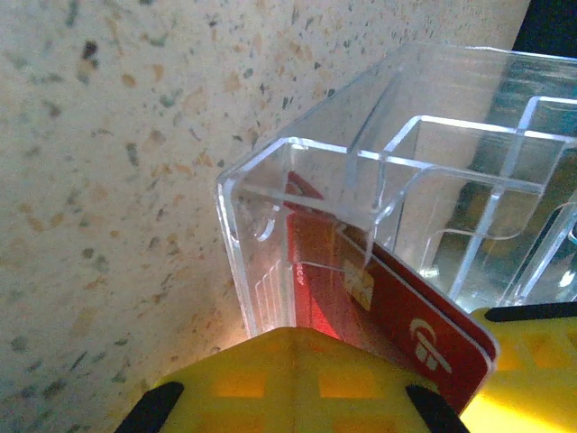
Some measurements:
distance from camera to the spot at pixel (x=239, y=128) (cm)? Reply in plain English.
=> The spot at pixel (x=239, y=128) sits 6.9 cm from the camera.
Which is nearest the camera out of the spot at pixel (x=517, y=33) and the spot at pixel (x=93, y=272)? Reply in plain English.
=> Between the spot at pixel (x=93, y=272) and the spot at pixel (x=517, y=33), the nearer to the camera turns out to be the spot at pixel (x=93, y=272).
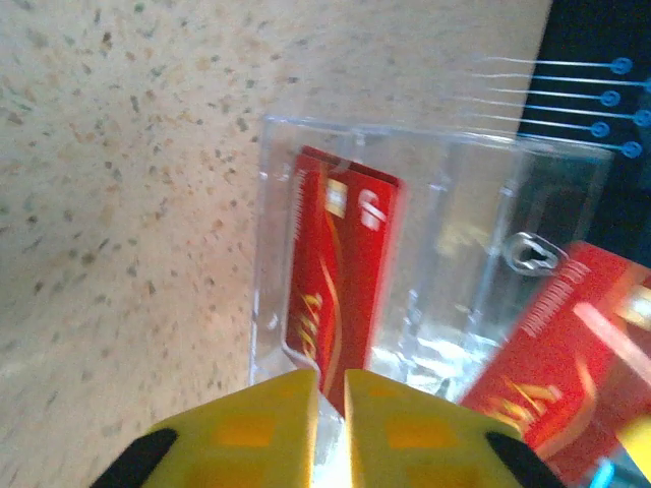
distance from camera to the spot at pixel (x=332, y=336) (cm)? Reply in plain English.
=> The spot at pixel (x=332, y=336) sits 13.8 cm from the camera.
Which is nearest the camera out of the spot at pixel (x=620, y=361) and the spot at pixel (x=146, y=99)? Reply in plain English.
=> Between the spot at pixel (x=146, y=99) and the spot at pixel (x=620, y=361), the nearer to the camera turns out to be the spot at pixel (x=146, y=99).
